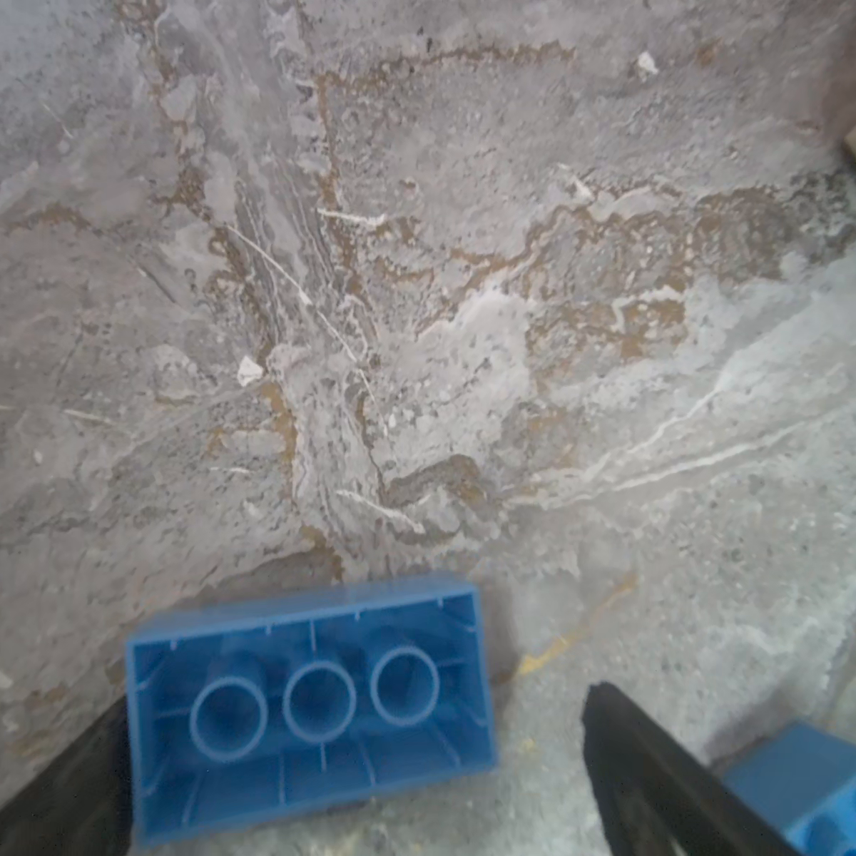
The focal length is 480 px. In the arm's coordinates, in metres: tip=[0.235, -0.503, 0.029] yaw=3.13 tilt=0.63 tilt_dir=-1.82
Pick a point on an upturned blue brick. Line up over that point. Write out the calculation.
Upturned blue brick: at (311, 705)
Spot straight below the gripper: (369, 708)
Offset right in the image: about -0.012 m
Offset up in the image: about 0.003 m
Image right, in the arm's axes = (cos(yaw), sin(yaw)) = (cos(3.13), sin(3.13)) = (-1.000, 0.012)
Image up, in the arm's axes = (-sin(yaw), cos(yaw)) = (-0.012, -1.000)
Move = offset right * image right + offset up * image up = -0.012 * (-1.000, 0.012) + 0.003 * (-0.012, -1.000) = (0.012, -0.003) m
Goal = tip + move = (0.235, -0.503) + (0.012, -0.003) = (0.247, -0.506) m
Distance to move = sqrt(0.012^2 + (-0.003)^2) = 0.012 m
Already lined up (within 0.02 m)? 0.012 < 0.02, so yes
